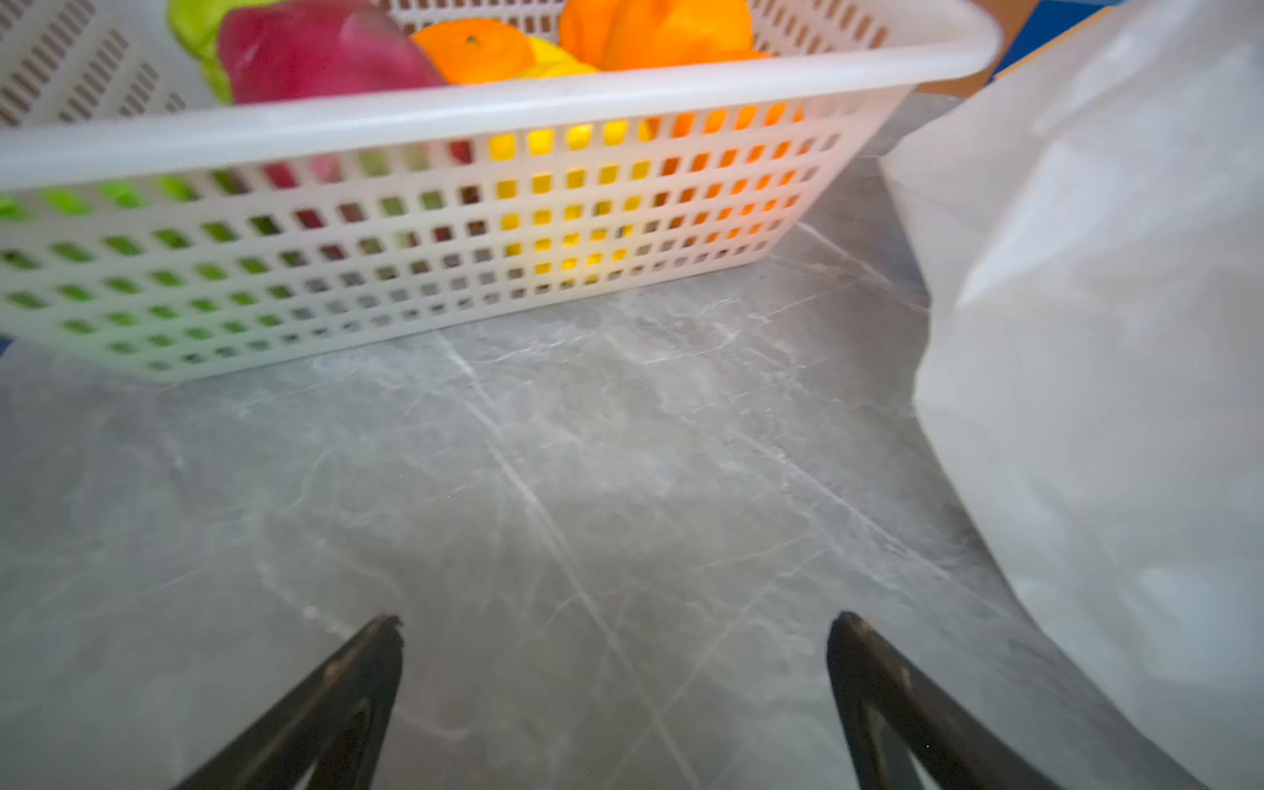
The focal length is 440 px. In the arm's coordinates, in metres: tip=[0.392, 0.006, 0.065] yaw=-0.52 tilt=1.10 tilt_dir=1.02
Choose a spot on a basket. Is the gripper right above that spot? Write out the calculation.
Basket: pixel (479, 109)
Where the gripper would land: (603, 672)
Error right in the image ≈ -0.033 m
Error up in the image ≈ 0.093 m
Image right, in the arm's axes = (cos(yaw), sin(yaw)) = (cos(-0.52), sin(-0.52)) = (0.868, -0.497)
Image up, in the arm's axes = (-sin(yaw), cos(yaw)) = (0.497, 0.868)
Move = error right × image right + error up × image up = -0.033 × (0.868, -0.497) + 0.093 × (0.497, 0.868) = (0.018, 0.097) m
New position = tip + move = (0.392, 0.006) + (0.018, 0.097) = (0.410, 0.103) m
Distance to move = √(0.018² + 0.097²) = 0.099 m
Lined up (within 0.02 m)? 0.099 ≥ 0.02, so no
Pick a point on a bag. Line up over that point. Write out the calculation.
Bag: pixel (1095, 343)
Where the gripper would land: (603, 672)
Error right in the image ≈ 0.109 m
Error up in the image ≈ 0.051 m
Image right, in the arm's axes = (cos(yaw), sin(yaw)) = (cos(-0.52), sin(-0.52)) = (0.868, -0.497)
Image up, in the arm's axes = (-sin(yaw), cos(yaw)) = (0.497, 0.868)
Move = error right × image right + error up × image up = 0.109 × (0.868, -0.497) + 0.051 × (0.497, 0.868) = (0.120, -0.010) m
New position = tip + move = (0.392, 0.006) + (0.120, -0.010) = (0.512, -0.004) m
Distance to move = √(0.120² + (-0.010)²) = 0.120 m
Lined up before moving (within 0.02 m)? 0.120 ≥ 0.02, so no
